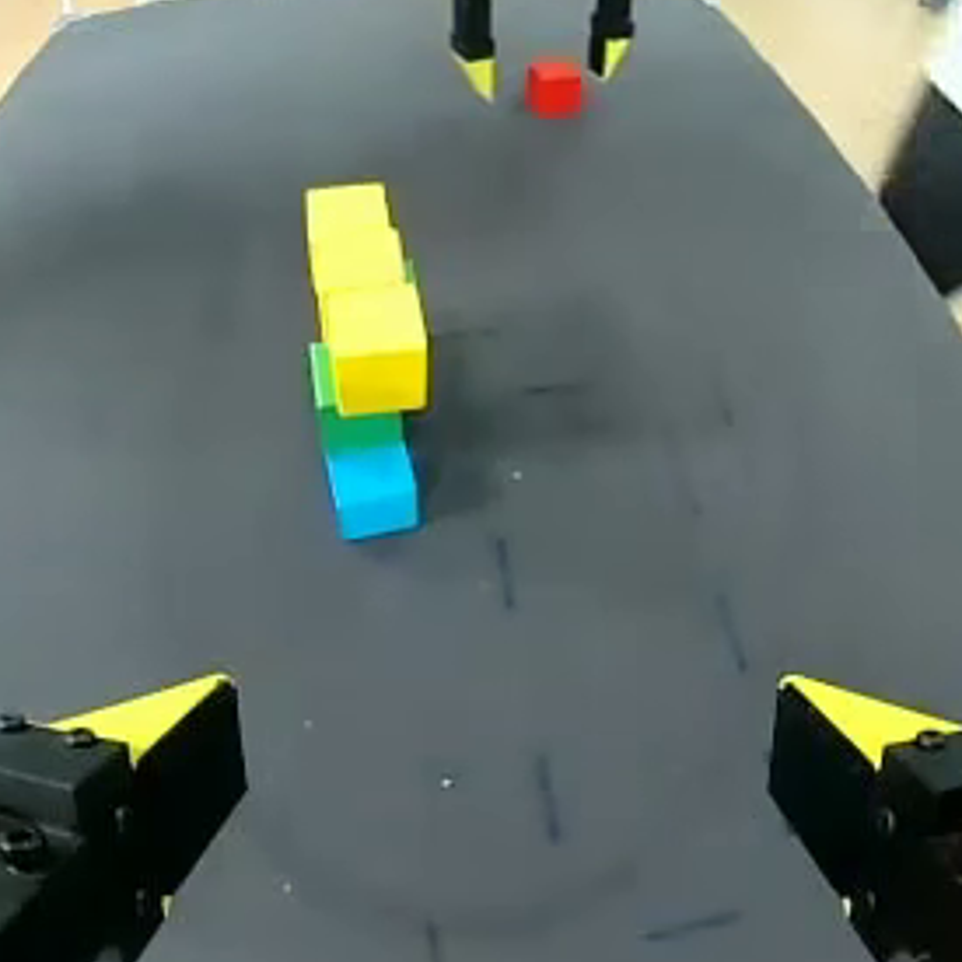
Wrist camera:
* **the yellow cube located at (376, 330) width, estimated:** 1 in
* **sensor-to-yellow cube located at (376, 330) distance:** 9 in
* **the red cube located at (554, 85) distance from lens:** 18 in
